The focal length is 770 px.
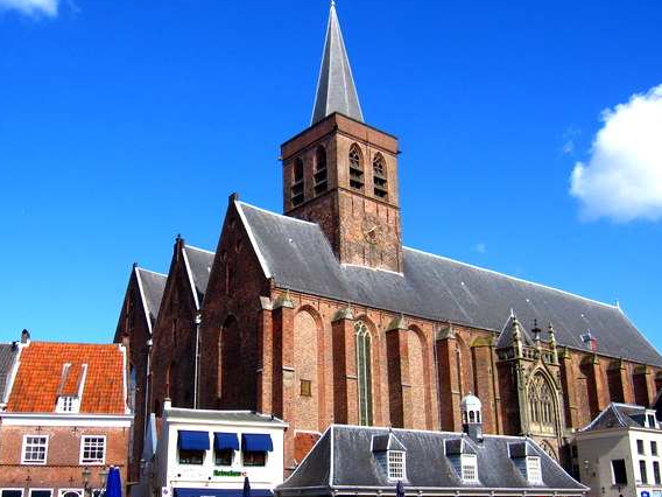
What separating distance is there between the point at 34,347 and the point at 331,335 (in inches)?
640

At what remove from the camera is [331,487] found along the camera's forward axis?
34.9 m

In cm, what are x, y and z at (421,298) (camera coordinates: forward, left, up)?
(5211, -608, -335)

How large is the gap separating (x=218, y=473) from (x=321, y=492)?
16.9 ft

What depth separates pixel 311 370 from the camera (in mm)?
43179

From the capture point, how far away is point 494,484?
136ft

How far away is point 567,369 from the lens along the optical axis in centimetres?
5681

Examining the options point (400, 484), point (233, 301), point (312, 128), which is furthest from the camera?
point (312, 128)

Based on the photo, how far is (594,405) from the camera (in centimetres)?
5954

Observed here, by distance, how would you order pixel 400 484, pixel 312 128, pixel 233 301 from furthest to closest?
pixel 312 128 > pixel 233 301 > pixel 400 484

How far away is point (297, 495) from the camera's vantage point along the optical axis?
122 ft

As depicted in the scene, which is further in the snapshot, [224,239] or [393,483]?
[224,239]

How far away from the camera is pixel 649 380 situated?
211ft

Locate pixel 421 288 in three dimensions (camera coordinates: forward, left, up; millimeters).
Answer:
(53286, -6212, -2786)

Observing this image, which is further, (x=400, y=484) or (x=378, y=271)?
(x=378, y=271)

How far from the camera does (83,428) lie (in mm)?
35543

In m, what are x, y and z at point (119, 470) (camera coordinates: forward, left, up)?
(32.49, 9.08, -9.53)

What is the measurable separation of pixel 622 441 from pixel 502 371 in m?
8.82

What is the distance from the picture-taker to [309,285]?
147ft

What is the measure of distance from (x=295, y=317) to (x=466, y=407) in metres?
11.8

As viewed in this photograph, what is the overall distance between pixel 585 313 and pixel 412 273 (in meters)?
22.0

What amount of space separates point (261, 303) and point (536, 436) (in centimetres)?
2246

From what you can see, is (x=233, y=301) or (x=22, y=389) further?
(x=233, y=301)
